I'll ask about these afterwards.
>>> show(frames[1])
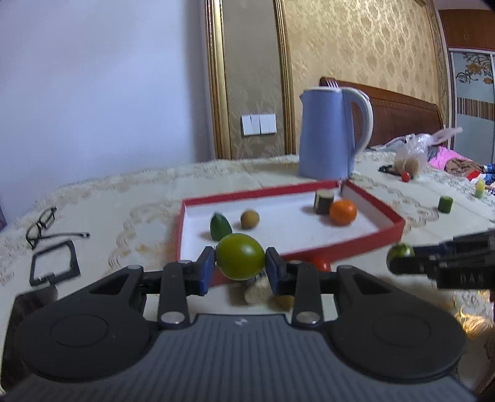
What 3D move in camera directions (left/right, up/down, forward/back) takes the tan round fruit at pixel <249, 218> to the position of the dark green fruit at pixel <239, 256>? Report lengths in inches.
left: 1 inch, down: 0 inches and back: 8 inches
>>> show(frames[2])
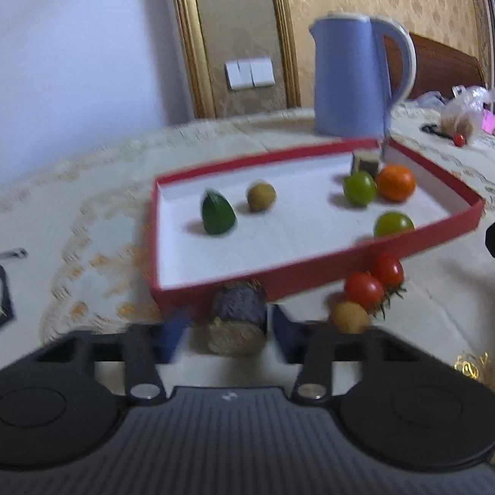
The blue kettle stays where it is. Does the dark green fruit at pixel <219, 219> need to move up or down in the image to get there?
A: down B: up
B
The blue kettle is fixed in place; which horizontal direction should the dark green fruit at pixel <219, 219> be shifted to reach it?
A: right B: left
A
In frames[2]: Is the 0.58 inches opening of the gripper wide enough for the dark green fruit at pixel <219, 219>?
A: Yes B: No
B
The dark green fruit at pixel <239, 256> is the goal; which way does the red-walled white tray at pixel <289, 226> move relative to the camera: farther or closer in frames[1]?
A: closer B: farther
A
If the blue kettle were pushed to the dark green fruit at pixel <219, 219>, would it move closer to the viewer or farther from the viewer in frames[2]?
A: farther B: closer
B
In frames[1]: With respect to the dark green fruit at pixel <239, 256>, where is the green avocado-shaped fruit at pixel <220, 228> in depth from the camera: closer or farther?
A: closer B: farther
B
